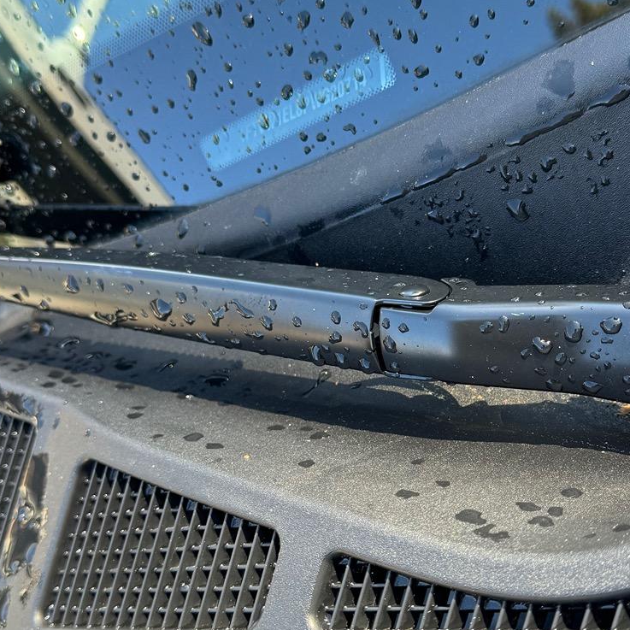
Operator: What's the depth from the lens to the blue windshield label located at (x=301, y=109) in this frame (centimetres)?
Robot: 49.8
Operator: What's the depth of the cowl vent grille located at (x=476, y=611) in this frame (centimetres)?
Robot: 41.8
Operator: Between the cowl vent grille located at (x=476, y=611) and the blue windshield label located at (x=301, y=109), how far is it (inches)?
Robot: 6.7
